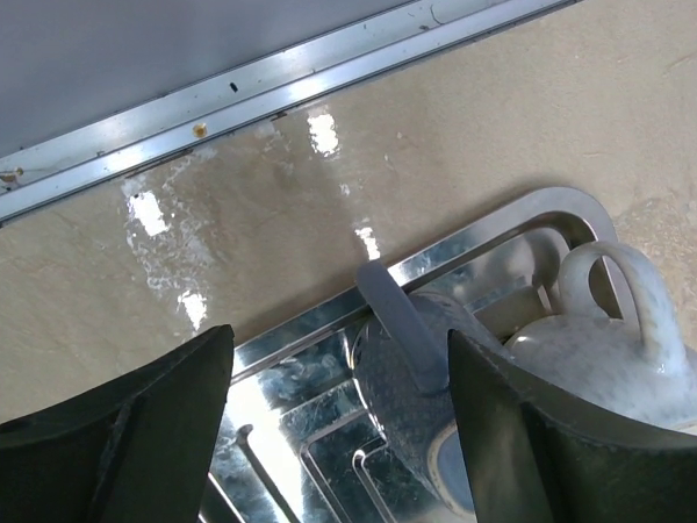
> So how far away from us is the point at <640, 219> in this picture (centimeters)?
It's about 23.9 centimeters away.
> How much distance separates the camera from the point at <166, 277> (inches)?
Estimated at 8.2 inches.
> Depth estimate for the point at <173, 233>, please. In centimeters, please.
Estimated at 20.5 centimeters.
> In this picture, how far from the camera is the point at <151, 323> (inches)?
Close to 8.3 inches.
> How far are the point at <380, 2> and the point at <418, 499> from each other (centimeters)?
roughly 25.8 centimeters
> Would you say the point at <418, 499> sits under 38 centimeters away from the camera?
yes
